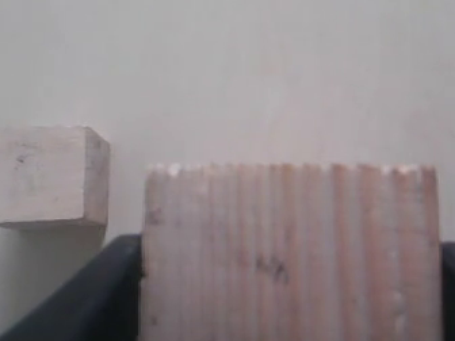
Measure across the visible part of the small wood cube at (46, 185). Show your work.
True size ≈ 4.1 cm
Edges: (46, 127), (46, 228)
Size in pixels = 228 - 127 = 101 px
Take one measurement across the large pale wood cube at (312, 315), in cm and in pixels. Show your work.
True size ≈ 4.0 cm
Edges: (141, 315), (439, 315)
Size in pixels = 439 - 141 = 298 px
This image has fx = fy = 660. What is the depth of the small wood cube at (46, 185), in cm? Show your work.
Distance = focal length · true size / size in pixels = 660 · 4.1 / 101 = 26.8 cm
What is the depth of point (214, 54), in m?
0.33
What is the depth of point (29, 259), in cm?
30.0
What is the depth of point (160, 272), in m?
0.11
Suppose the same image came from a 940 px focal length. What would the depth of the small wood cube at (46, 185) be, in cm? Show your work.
Distance = focal length · true size / size in pixels = 940 · 4.1 / 101 = 38.2 cm
